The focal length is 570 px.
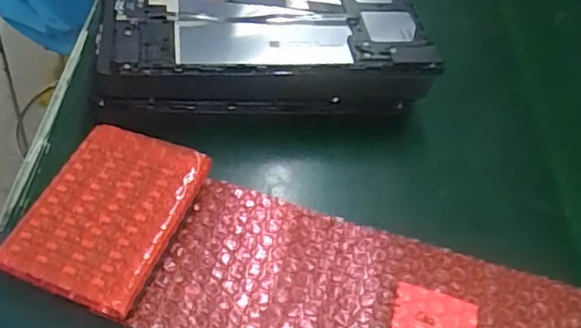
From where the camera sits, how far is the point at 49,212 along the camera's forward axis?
13.68 inches

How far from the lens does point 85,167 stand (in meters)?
0.373

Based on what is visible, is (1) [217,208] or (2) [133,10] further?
(2) [133,10]

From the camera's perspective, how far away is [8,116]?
124.0 cm

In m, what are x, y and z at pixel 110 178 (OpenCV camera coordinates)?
(-0.121, 0.009, 0.369)

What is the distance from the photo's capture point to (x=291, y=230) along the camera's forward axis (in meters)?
0.381

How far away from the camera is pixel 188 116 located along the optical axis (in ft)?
1.357

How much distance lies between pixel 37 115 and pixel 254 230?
1.111 meters

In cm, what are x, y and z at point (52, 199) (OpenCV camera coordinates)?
(-15.5, 2.3, 35.4)

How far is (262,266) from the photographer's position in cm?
36.1

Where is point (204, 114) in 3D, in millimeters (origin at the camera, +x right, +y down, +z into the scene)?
(-65, -36, 416)

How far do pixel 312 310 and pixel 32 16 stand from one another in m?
0.760

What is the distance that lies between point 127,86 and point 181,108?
4.2cm

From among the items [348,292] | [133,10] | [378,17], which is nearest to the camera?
[348,292]

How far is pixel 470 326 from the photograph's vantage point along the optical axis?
0.360 meters

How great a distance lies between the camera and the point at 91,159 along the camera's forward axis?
377 mm

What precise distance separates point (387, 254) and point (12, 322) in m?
0.238

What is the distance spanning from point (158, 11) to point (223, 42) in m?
0.055

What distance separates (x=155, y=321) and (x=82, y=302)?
0.146 ft

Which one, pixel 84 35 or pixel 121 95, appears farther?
pixel 84 35

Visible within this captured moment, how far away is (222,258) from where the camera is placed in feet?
1.179

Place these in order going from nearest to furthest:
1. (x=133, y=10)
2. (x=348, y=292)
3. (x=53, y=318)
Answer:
1. (x=53, y=318)
2. (x=348, y=292)
3. (x=133, y=10)

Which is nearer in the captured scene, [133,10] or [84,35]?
[133,10]
